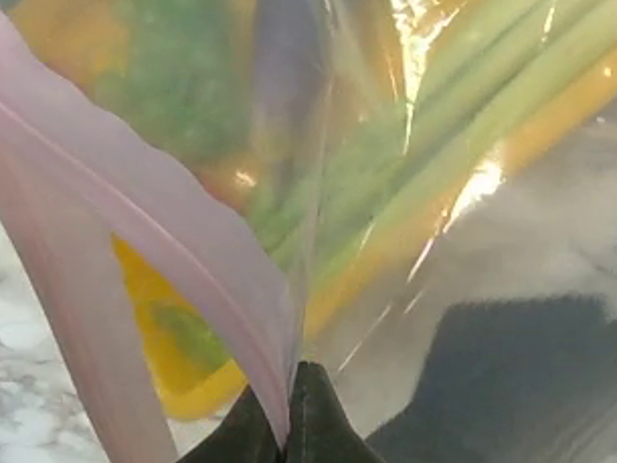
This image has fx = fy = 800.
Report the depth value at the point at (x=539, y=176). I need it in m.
Depth: 0.339 metres.
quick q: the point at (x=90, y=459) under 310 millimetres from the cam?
no
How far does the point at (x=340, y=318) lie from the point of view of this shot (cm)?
That's 36.3 centimetres.
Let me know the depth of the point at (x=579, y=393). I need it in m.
I'd estimate 0.328 metres.
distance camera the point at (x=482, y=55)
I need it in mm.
It's roughly 342 millimetres from the lens.
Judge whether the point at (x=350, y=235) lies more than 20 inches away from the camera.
no
